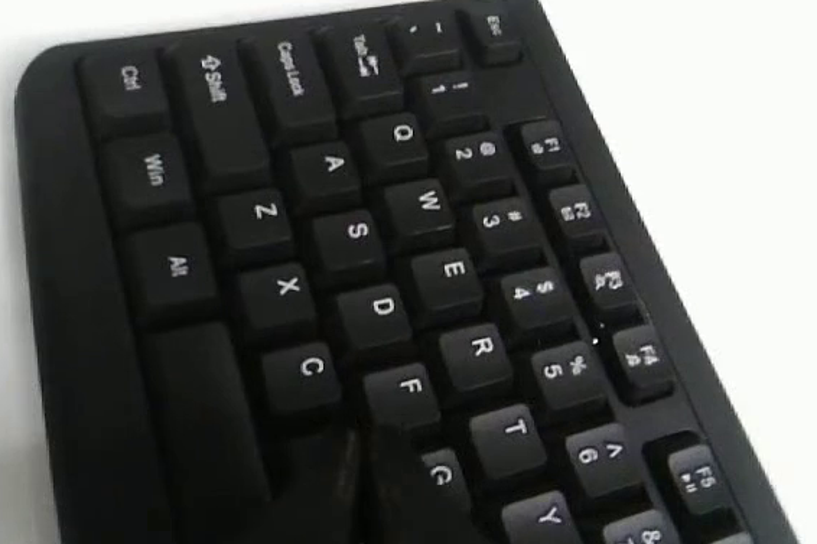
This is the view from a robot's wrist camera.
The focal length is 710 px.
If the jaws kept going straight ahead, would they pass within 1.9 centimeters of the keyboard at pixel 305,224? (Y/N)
N

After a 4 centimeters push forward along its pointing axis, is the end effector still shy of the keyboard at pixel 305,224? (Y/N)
Y

